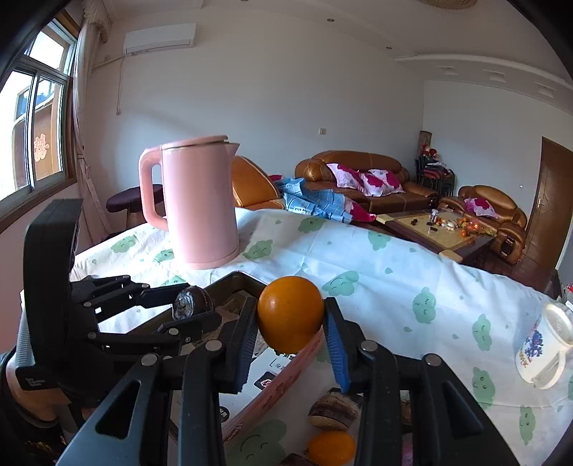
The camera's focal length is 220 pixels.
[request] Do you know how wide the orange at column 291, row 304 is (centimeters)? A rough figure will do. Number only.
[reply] 3
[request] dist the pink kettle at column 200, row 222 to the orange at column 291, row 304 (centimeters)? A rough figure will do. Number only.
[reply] 30
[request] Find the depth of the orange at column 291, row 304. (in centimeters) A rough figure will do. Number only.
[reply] 10
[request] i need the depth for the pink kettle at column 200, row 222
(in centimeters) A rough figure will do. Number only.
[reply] 35
